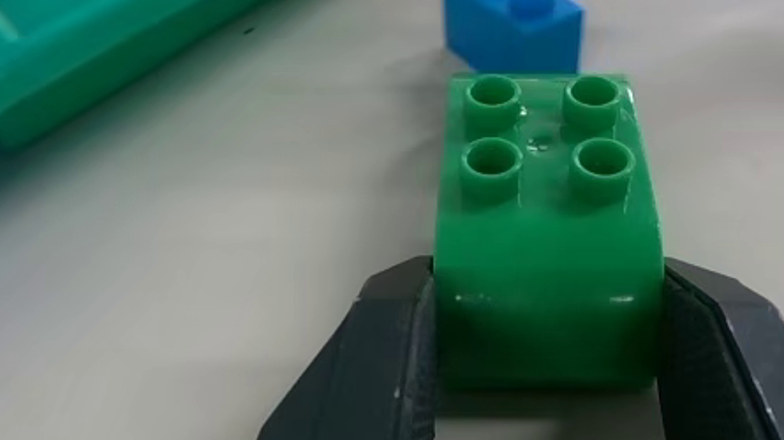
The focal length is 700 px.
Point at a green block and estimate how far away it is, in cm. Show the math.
Position in the image: (547, 229)
Edge pixels: (436, 232), (661, 232)
Size in pixels = 661 - 436 = 225 px
True size ~ 3.2 cm
Depth = focal length * true size / size in pixels = 700 * 3.2 / 225 = 10.0 cm
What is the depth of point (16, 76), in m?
0.12
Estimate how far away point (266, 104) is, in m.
0.15
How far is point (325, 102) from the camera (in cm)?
15.3
